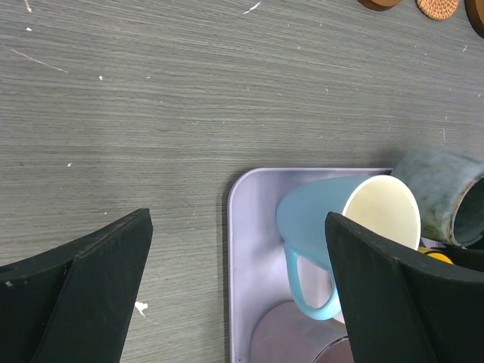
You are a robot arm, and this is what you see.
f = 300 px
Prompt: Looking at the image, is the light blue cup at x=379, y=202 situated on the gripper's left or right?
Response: right

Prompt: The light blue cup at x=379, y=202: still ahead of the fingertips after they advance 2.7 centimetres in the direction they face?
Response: yes

